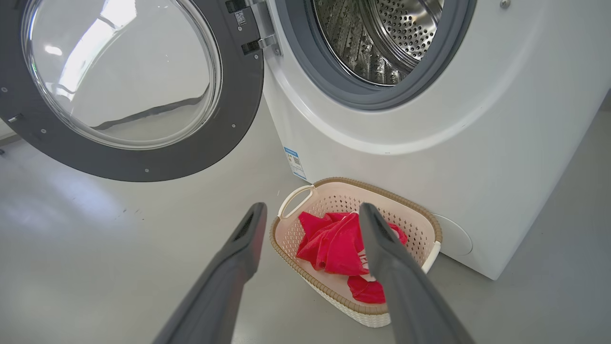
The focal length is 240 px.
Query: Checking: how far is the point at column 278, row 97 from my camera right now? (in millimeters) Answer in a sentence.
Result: The distance from the camera to the point at column 278, row 97 is 599 mm.
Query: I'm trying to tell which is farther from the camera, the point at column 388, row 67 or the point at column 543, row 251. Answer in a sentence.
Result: Comparing how far the point at column 388, row 67 and the point at column 543, row 251 are from the camera, the farther is the point at column 388, row 67.
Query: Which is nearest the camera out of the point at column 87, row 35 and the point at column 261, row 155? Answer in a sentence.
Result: Checking the point at column 87, row 35 against the point at column 261, row 155, the one with less depth is the point at column 87, row 35.
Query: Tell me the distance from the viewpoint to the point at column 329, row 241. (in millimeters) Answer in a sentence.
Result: Looking through the camera, the point at column 329, row 241 is about 442 mm away.
